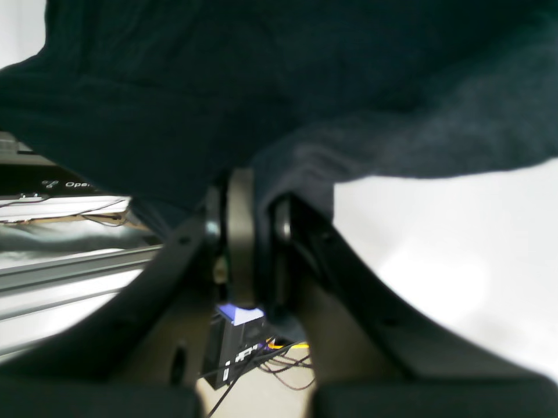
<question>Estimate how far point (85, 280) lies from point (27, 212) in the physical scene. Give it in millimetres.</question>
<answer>About 860 mm.</answer>
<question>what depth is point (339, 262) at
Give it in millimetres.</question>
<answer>That's 75 mm.</answer>
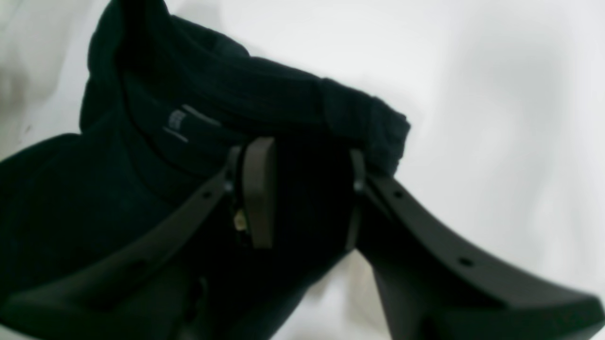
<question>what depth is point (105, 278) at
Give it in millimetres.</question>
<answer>That's 51 mm.</answer>
